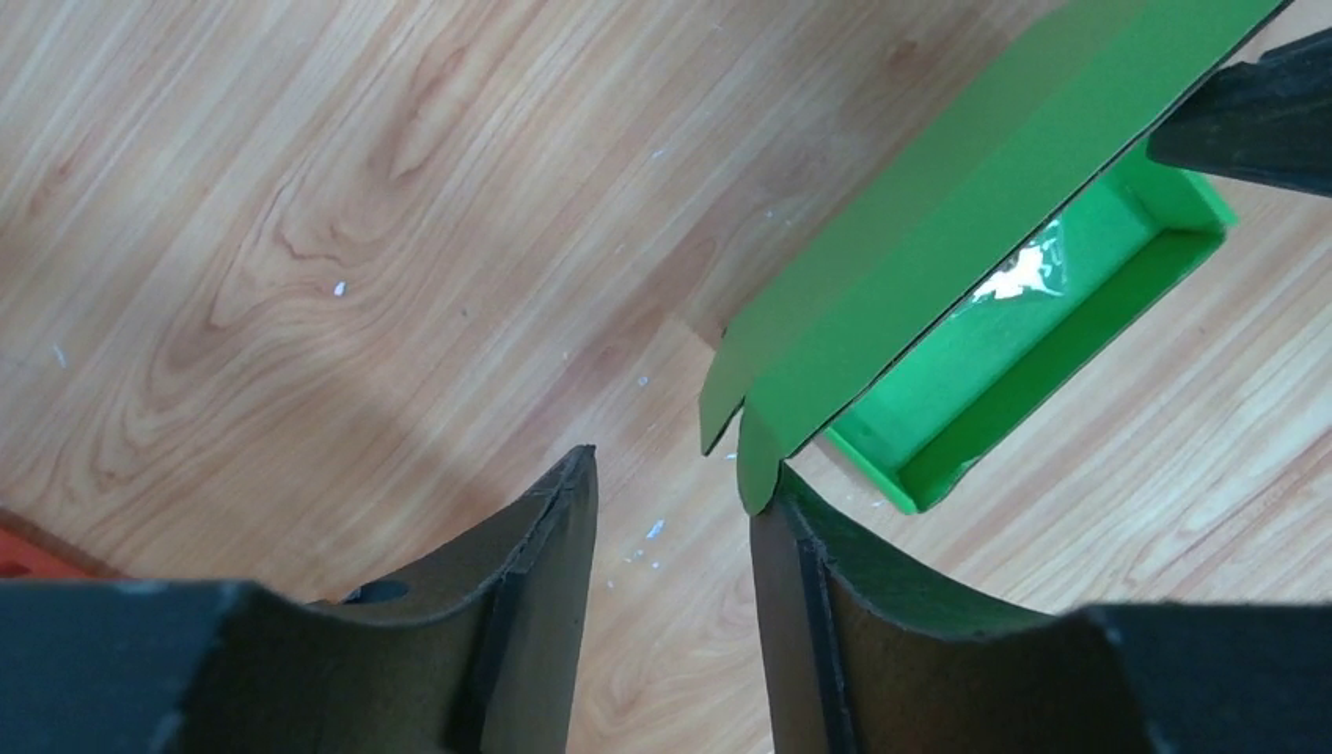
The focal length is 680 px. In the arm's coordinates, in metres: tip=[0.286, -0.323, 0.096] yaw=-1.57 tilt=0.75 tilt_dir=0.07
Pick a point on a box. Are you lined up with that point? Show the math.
Box: pixel (867, 357)
Where the gripper would land if it went straight down: (688, 400)
Error right in the picture: about 0.035 m
Error up in the picture: about 0.027 m
Picture right, in the arm's axes = (cos(yaw), sin(yaw)) = (cos(-1.57), sin(-1.57)) = (0.001, -1.000)
Picture up, in the arm's axes = (-sin(yaw), cos(yaw)) = (1.000, 0.001)
Move = error right * picture right + error up * picture up = 0.035 * (0.001, -1.000) + 0.027 * (1.000, 0.001) = (0.027, -0.035) m
Target = tip + move = (0.286, -0.323) + (0.027, -0.035) = (0.313, -0.358) m
Distance to move = sqrt(0.027^2 + (-0.035)^2) = 0.044 m
Lined up (within 0.02 m)? 0.044 >= 0.02, so no
